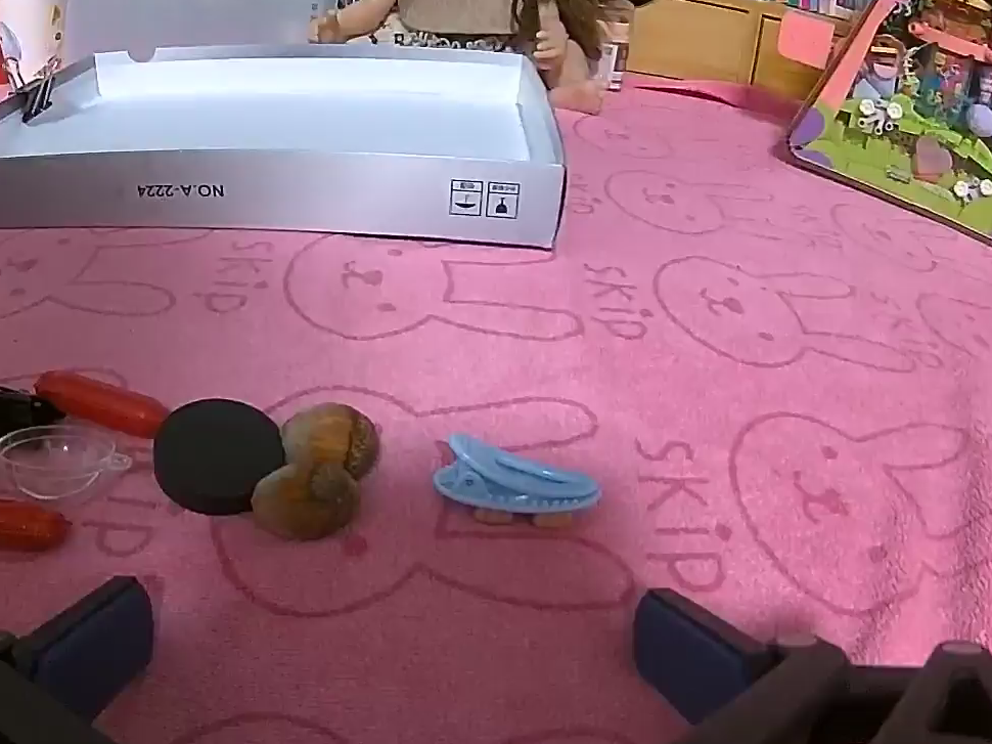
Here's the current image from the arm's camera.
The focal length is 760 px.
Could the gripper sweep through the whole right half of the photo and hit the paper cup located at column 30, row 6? No
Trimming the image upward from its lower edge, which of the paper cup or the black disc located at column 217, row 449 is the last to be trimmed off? The paper cup
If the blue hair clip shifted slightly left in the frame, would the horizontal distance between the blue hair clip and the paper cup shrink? Yes
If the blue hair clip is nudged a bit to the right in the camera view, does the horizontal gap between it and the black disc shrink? No
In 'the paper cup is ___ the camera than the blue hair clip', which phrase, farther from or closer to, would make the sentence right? Farther from
